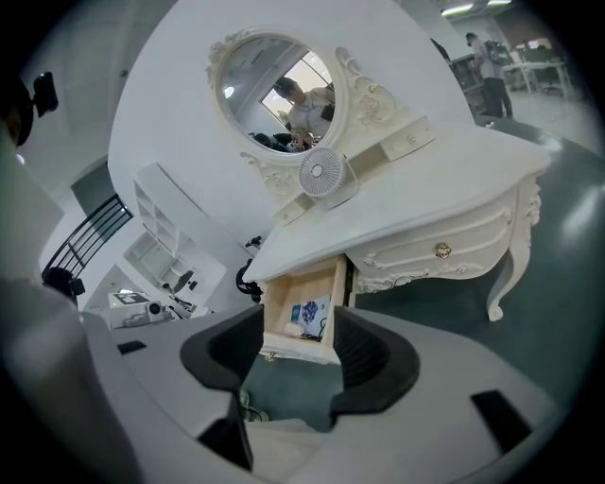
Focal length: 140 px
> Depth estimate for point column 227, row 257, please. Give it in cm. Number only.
113.8
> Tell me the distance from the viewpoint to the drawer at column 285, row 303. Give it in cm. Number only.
52.2
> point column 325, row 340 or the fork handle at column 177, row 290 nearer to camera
Fork handle not visible.
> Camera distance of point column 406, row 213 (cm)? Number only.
21.9
